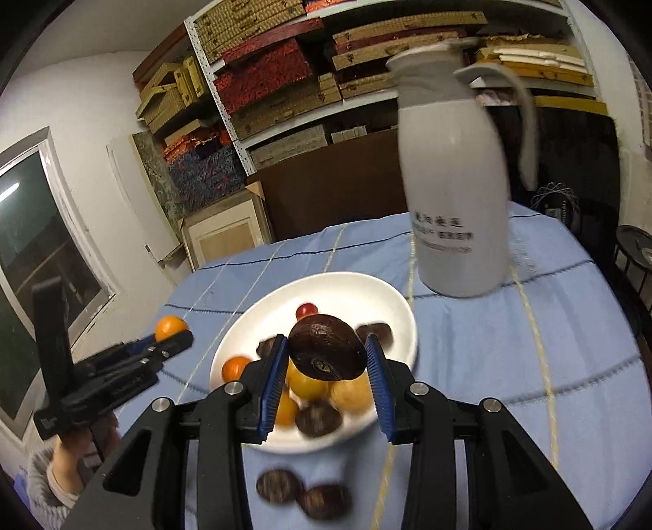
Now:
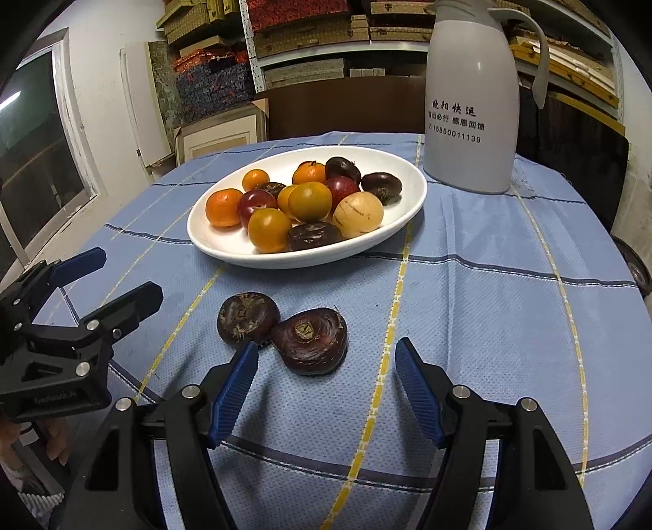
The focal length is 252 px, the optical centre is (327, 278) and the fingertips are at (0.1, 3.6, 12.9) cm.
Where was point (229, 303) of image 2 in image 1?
[262, 478]
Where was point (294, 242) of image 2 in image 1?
[302, 431]
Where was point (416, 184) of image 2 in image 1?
[406, 331]
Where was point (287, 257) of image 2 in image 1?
[300, 446]
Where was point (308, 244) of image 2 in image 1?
[314, 433]
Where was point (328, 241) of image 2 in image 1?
[330, 429]
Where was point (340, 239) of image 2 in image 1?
[339, 423]
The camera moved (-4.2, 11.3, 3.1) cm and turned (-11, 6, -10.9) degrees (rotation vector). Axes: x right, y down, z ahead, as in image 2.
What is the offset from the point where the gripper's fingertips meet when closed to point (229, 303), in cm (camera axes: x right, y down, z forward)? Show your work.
Same point in image 1: (262, 478)
Lens distortion: too large to triangulate
Depth by eye ≈ 16.0 cm
Right of the camera ≈ -6.6 cm
Down from the camera ≈ 1.7 cm
From the fingertips = (right, down, depth) − fingertips = (-6.6, 1.7, 16.0) − (0.1, 3.6, 12.9) = (-6.7, -1.9, 3.1) cm
Would the fingertips close on that exact spot? no
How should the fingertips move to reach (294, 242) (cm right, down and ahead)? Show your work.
Same point in image 1: (302, 431)
Lens distortion: too large to triangulate
Depth by eye ≈ 18.2 cm
Right of the camera = (x − centre x) × depth / focal length = (294 − 327) × 18.2 / 252 = -2.4 cm
Down from the camera = (y − centre y) × depth / focal length = (242 − 278) × 18.2 / 252 = -2.6 cm
From the fingertips = (right, down, depth) − fingertips = (-2.4, -2.6, 18.2) − (0.1, 3.6, 12.9) = (-2.5, -6.2, 5.3) cm
Would the fingertips close on that exact spot? no
